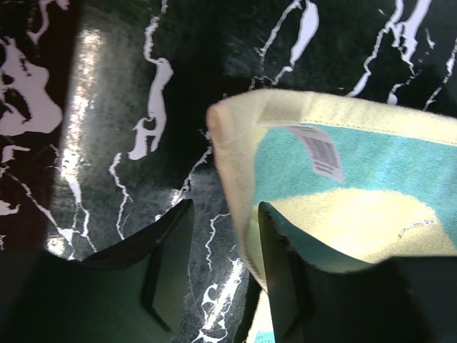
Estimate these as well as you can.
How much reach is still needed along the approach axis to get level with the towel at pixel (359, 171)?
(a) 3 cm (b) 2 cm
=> a
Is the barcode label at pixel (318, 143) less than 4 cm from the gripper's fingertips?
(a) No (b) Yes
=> a
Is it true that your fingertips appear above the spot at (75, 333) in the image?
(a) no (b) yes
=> b
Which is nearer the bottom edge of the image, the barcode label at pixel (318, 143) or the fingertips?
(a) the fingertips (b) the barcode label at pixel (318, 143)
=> a
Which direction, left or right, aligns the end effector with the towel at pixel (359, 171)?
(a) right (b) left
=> a
